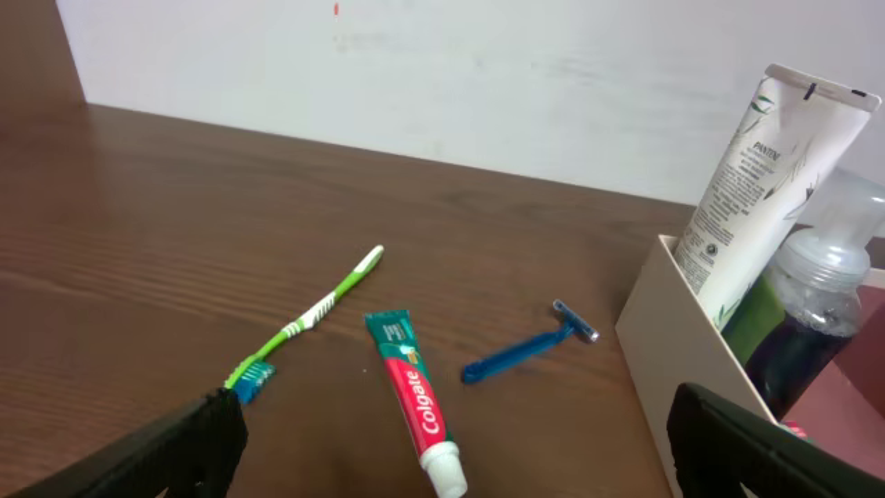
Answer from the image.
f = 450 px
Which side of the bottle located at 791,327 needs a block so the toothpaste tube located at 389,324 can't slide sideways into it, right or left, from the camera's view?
left

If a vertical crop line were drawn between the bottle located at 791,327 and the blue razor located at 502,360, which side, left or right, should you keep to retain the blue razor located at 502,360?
left

